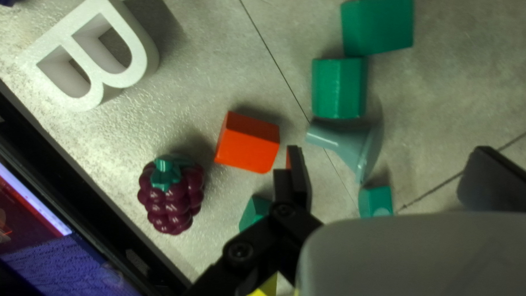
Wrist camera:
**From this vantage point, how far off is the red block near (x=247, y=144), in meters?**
0.203 m, roughly.

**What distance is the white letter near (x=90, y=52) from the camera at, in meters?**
The white letter near (x=90, y=52) sits about 0.174 m away.

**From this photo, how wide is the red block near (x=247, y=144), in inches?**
Roughly 1.7 in.

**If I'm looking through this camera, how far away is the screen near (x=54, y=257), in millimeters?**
Around 264 mm.

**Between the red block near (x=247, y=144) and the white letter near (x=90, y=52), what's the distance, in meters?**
Roughly 0.111 m.

